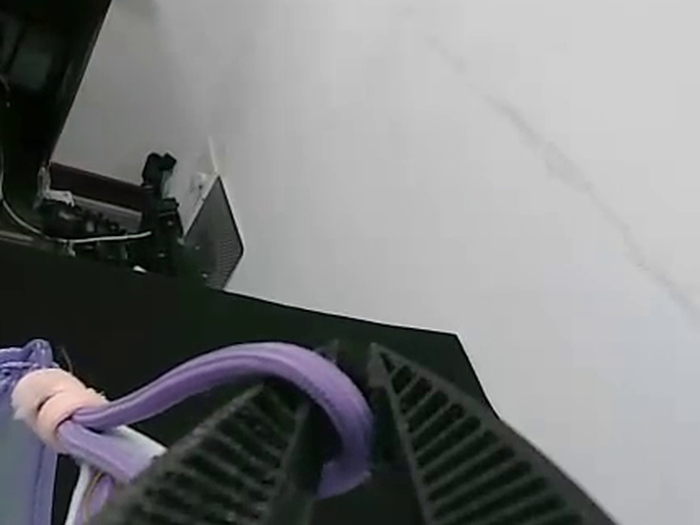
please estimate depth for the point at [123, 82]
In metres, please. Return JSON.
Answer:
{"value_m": 1.86}
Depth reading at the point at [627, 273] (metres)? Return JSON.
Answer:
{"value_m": 0.67}
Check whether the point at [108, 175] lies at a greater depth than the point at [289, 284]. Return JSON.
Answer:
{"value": true}
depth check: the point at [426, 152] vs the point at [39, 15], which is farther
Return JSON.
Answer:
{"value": "point at [39, 15]"}
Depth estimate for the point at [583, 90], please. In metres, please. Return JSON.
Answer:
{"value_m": 0.77}
